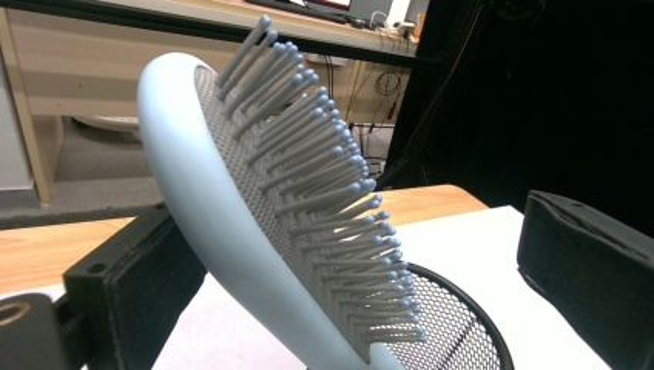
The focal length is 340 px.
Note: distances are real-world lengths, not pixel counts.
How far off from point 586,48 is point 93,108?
1591mm

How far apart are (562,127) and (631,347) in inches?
50.58

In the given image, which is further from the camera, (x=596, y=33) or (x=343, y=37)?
(x=343, y=37)

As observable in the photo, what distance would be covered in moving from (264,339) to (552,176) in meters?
1.229

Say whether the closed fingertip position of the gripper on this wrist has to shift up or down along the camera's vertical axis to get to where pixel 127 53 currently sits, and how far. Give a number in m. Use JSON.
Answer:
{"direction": "up", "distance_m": 0.428}

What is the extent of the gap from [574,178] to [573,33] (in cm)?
46.0

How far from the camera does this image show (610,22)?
0.956 metres

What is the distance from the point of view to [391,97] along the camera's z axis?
1.646m

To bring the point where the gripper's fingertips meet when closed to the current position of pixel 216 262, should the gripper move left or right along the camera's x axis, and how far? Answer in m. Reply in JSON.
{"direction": "left", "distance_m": 0.027}

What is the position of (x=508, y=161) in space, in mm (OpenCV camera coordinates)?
(696, -92, 1285)

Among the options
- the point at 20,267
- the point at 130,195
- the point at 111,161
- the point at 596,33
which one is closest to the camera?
the point at 20,267

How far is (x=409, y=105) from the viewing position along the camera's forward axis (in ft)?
4.474

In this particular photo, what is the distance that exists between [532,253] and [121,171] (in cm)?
162.6

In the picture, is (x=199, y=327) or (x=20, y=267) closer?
(x=199, y=327)

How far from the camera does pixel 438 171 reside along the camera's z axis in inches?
58.93

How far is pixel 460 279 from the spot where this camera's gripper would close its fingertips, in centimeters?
27.4

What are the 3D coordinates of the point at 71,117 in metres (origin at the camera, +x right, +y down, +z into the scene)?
(-1.249, -0.327, 1.619)

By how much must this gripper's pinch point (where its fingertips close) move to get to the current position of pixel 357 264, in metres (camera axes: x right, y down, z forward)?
(-0.003, 0.009, -0.042)

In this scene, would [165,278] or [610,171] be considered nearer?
[165,278]

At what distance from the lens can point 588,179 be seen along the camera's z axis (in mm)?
1045

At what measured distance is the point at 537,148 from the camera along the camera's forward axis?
1.181 metres

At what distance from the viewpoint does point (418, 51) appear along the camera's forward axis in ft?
4.147

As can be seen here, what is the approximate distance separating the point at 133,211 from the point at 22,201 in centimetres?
33.1

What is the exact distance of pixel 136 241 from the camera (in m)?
0.066

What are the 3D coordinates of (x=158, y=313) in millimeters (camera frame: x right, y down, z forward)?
(-35, 27, 68)

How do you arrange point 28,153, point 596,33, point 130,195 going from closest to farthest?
point 596,33 → point 28,153 → point 130,195

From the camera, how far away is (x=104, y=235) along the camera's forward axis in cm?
30.9
